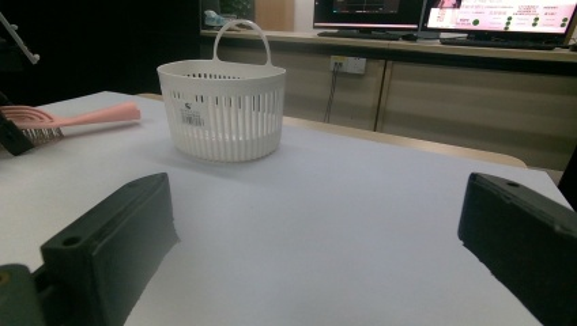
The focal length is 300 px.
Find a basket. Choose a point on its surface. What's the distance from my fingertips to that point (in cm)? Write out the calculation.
Where the fingertips would meet: pixel (311, 179), depth ≈ 11.2 cm
Basket: pixel (223, 97), depth ≈ 31.2 cm
Forward = object depth - fingertip depth = 31.2 - 11.2 = 20.0 cm
Right of the fingertips ≈ -7.6 cm
Down from the fingertips ≈ -7.6 cm
Distance = sqrt(forward^2 + right^2 + down^2) = sqrt(20.0^2 + (-7.6)^2 + (-7.6)^2) = 22.7 cm
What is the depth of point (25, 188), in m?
0.296
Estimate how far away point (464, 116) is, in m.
1.367
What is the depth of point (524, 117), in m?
1.279
